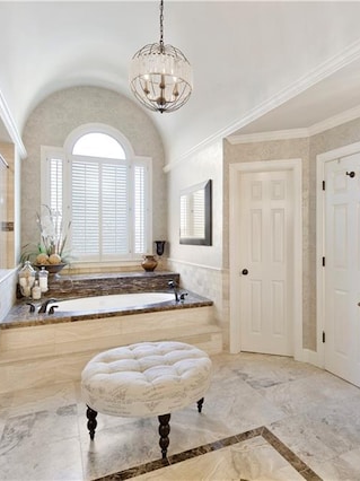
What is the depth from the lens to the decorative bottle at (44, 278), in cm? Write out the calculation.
Edges: (43, 266), (43, 293)
Real size across the view: about 33.3 cm
Apparent size = 293 - 266 = 27 px
Focal length: about 330 px
Distance from the camera = focal length * real size / apparent size = 330 * 33.3 / 27 = 407.0 cm
